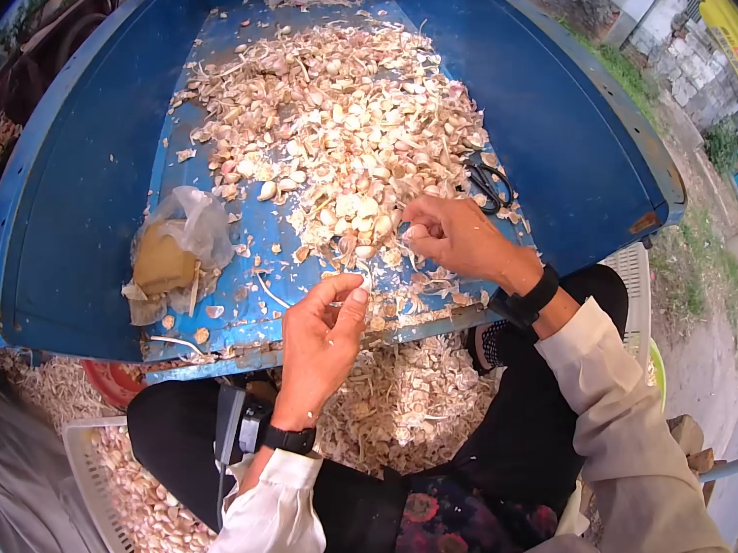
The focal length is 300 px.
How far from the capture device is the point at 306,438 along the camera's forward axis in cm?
22.2

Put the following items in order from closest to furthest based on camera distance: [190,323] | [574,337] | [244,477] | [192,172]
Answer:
[244,477] < [574,337] < [190,323] < [192,172]

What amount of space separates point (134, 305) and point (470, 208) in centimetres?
42.0

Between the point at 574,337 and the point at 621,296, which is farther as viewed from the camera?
the point at 621,296

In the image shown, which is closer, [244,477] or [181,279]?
[244,477]

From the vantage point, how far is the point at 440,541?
0.231m

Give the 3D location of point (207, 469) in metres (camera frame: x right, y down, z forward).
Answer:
(-0.145, 0.169, 0.200)

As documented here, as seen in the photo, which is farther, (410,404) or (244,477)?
(410,404)

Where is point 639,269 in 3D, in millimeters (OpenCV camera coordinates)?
(781, -34, 615)

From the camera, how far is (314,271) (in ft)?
1.247

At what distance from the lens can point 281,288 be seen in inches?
14.52

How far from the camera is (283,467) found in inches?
7.96

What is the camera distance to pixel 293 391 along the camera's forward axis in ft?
0.748

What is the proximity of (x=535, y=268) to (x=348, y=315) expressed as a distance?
0.612 feet

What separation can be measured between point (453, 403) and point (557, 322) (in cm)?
32.9

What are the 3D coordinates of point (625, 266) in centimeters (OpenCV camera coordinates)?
(76.2, -4.2, 66.1)

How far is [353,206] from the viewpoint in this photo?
0.387 meters

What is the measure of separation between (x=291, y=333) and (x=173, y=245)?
8.26 inches

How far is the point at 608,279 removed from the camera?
0.331m

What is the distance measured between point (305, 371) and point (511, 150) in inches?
18.47

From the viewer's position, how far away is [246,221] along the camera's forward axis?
1.293 feet

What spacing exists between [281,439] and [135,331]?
0.882ft

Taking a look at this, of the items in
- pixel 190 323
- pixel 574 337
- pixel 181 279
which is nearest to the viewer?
pixel 574 337
